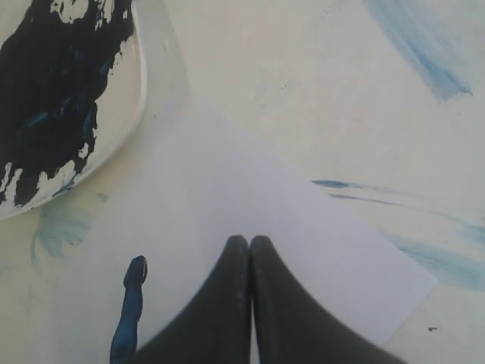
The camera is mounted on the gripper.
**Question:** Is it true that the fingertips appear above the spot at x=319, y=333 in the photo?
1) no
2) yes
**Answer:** 2

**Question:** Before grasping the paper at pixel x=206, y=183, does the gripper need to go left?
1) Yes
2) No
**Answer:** 1

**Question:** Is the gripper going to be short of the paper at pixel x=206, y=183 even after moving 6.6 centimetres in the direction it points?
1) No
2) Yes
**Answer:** 2

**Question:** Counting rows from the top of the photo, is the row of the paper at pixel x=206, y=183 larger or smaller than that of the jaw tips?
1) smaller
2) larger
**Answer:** 1

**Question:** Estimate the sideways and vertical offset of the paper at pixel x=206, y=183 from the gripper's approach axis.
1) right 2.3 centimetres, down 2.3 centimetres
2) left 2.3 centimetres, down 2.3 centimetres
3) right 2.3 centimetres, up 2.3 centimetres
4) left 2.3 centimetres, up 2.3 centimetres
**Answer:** 2

